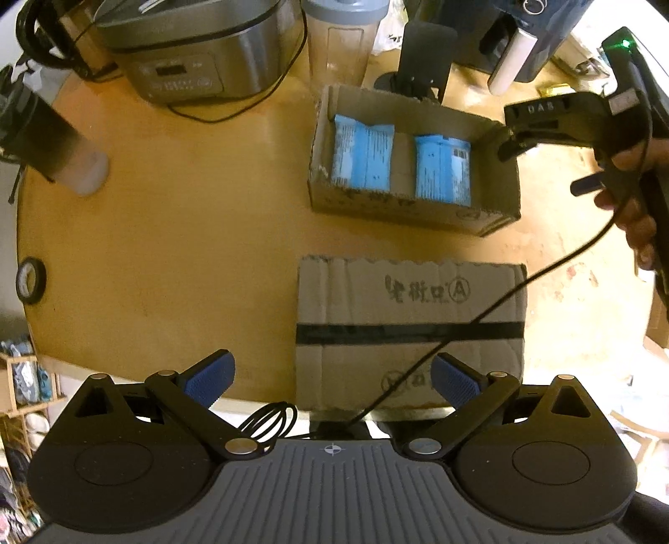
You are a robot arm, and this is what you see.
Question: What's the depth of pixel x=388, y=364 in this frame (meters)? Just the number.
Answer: 0.245

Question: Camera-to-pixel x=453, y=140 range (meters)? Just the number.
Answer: 0.343

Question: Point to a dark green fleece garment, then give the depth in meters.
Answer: Not in this picture.

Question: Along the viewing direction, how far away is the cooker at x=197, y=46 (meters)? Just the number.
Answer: 0.212

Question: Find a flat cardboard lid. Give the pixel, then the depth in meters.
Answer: x=410, y=301, 0.252 m

